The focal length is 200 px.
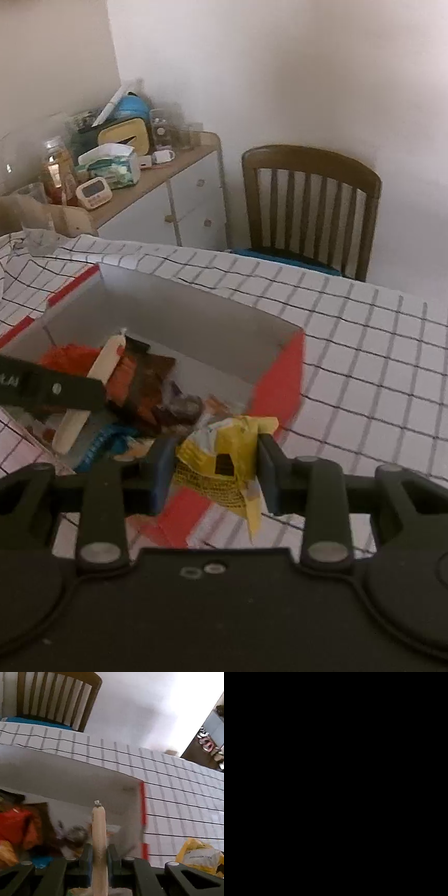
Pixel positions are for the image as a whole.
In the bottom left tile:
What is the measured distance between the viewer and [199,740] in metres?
2.520

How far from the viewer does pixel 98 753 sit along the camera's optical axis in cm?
49.4

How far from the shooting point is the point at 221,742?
240.8 centimetres

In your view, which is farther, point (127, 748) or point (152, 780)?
point (127, 748)

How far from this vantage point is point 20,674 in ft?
2.767

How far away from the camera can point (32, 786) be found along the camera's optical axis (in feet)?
1.115

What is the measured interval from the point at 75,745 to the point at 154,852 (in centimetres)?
30.5

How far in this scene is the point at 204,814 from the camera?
1.607 feet

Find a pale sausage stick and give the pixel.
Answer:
(99, 836)

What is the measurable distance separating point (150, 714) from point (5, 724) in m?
0.916

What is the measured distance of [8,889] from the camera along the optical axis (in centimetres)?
5.8

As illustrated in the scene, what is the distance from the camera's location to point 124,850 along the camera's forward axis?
31.3cm

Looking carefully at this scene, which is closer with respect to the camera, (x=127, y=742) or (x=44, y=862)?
(x=44, y=862)

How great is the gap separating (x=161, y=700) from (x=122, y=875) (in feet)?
3.866

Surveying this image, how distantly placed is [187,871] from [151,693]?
3.755 feet

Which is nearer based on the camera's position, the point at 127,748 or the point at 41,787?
the point at 41,787

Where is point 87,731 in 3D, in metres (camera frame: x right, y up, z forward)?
(-0.152, 0.330, 1.225)

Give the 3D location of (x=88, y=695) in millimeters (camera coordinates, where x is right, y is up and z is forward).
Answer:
(-113, 442, 936)
